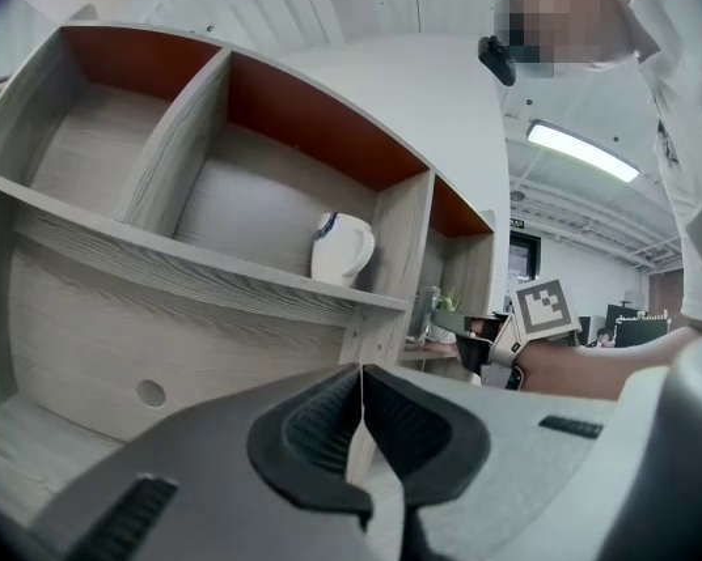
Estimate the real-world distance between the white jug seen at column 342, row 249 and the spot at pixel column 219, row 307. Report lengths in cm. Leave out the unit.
18.8
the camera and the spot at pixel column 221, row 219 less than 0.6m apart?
yes
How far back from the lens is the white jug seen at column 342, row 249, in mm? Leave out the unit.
245
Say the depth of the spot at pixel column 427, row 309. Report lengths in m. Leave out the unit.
0.300
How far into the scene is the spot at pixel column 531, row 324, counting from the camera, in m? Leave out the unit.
0.167
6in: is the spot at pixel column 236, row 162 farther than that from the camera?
yes
